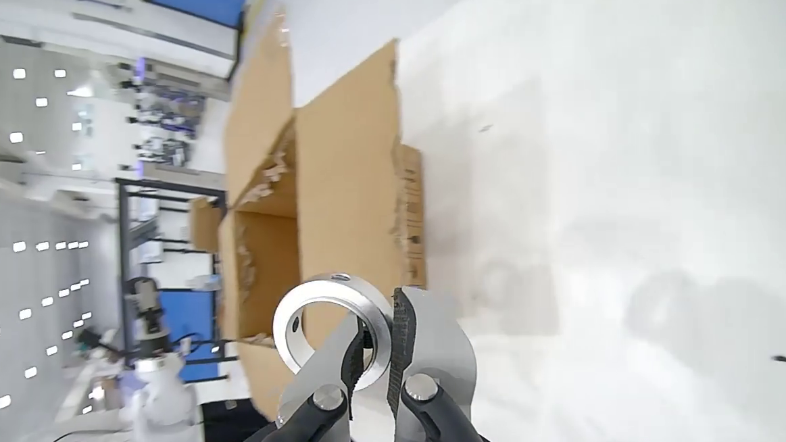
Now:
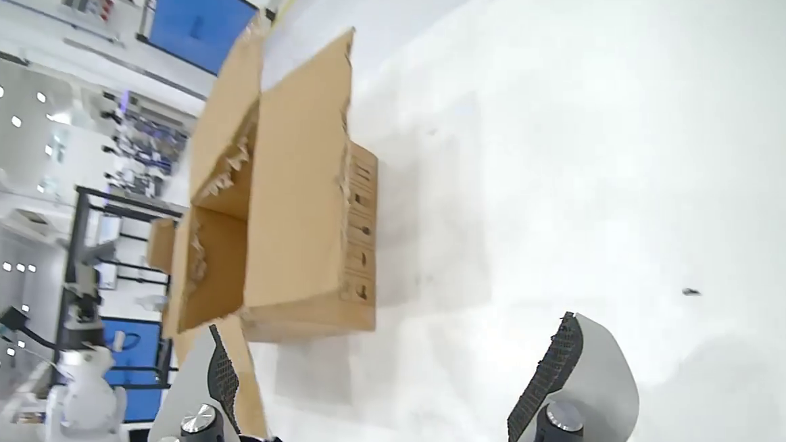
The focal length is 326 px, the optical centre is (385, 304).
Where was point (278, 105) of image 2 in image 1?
[316, 124]
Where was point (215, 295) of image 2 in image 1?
[268, 296]
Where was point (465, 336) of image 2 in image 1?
[528, 364]
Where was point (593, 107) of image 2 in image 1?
[690, 119]
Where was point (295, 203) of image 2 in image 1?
[349, 248]
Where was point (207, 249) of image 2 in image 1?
[254, 253]
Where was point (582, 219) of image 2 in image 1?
[670, 257]
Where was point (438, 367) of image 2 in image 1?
[499, 389]
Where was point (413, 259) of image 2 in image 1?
[469, 273]
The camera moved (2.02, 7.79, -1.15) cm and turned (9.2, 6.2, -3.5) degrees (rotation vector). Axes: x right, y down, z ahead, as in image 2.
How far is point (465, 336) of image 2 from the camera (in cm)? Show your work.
Same point in image 1: (528, 364)
Lens distortion: small
Corrected for the turn = (528, 364) rotated by (-9.2, -6.2, 3.5) degrees = (488, 424)
Disparity in y = 424 - 336 = 88 px
Pixels from centre = 424 - 304 = 120 px
Depth = (focal length · move down - pixels from centre · move ahead) / disparity = (326 · 7.79 - 120 · (-1.15)) / 88 = (2539.54 - (-138)) / 88 = 2677.54 / 88 = 30.4 cm
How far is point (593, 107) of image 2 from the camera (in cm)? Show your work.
Same point in image 1: (690, 119)
Lens distortion: too large to triangulate
Estimated depth ≈ 23.6 cm
